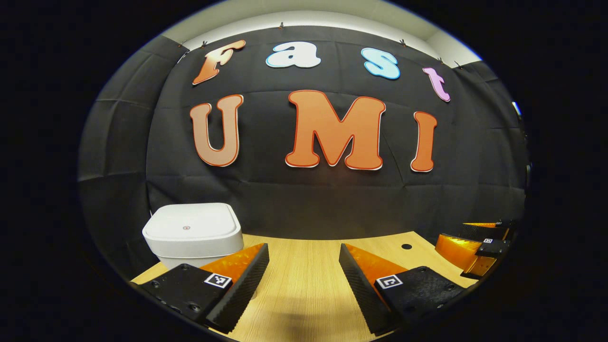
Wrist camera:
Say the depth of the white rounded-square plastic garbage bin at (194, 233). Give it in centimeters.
around 20.8 cm

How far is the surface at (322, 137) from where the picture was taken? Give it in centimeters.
around 54.3 cm

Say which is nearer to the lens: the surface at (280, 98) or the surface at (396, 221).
the surface at (280, 98)

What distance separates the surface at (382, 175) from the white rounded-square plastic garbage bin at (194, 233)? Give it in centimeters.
around 65.4 cm

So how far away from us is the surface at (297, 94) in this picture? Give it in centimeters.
around 51.2 cm

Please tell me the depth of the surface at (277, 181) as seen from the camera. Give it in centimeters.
around 59.9 cm

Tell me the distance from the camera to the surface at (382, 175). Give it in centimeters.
around 57.1 cm

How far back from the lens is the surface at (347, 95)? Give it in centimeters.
around 50.8 cm

